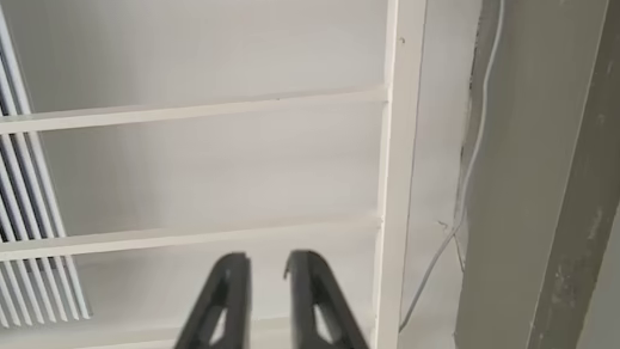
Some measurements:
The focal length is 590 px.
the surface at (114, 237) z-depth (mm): 839
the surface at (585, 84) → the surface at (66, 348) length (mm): 841
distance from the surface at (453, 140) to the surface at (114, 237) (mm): 625
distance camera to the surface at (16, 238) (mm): 907
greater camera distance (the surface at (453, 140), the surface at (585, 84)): surface at (453, 140)
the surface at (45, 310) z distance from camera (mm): 995
